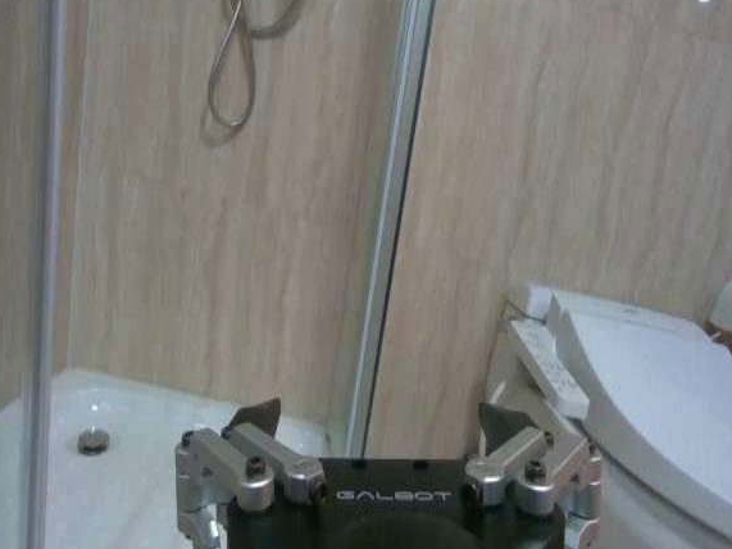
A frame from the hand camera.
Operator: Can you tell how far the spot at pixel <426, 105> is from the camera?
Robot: Approx. 118.4 cm.
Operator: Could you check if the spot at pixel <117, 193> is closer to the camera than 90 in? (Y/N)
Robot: Y.
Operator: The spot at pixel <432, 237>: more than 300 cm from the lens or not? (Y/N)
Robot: N.
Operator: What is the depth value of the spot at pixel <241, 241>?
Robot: Approx. 119.2 cm.
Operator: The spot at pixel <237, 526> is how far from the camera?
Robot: Approx. 12.6 cm.
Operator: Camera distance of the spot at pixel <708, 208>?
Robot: Approx. 126.7 cm.
